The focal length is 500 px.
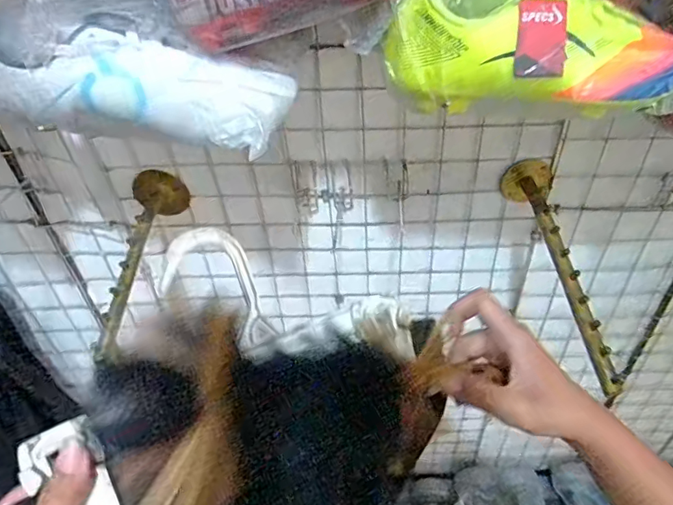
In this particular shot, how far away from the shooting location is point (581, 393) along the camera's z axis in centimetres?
36.3

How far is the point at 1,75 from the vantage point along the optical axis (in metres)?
0.40

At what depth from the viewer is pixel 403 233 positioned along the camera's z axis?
0.74m

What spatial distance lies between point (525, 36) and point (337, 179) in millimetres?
356

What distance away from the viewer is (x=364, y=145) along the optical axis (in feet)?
2.10

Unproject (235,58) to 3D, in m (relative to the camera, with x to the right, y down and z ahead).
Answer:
(-0.086, -0.167, 0.430)

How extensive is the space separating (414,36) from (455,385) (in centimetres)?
25.2

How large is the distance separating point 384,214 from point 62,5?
0.46 meters

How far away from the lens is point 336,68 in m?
0.57

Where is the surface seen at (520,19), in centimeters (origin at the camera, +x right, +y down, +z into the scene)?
(13.4, -17.0, 35.0)

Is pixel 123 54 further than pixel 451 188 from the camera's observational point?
No

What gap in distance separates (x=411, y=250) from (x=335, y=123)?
0.24 m

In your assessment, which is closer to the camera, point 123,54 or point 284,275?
point 123,54

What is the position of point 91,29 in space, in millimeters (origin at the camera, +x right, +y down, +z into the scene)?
(-186, -170, 387)

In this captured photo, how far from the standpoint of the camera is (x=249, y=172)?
67.8cm

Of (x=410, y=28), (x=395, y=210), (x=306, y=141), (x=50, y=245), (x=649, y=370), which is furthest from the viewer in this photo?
(x=649, y=370)

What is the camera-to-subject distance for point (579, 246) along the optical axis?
2.445 ft

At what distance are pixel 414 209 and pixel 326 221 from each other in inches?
5.06

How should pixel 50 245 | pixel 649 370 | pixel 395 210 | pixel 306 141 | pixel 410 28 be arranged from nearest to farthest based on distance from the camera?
pixel 410 28 < pixel 306 141 < pixel 395 210 < pixel 50 245 < pixel 649 370

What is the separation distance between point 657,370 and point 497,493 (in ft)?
1.48

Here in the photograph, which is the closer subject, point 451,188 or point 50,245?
point 451,188

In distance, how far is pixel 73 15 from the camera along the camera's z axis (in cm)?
37.9

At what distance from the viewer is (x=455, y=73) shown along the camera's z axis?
0.37 meters
